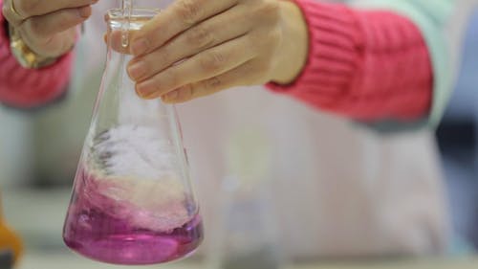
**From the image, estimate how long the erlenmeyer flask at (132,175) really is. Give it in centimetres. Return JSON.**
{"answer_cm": 14.1}

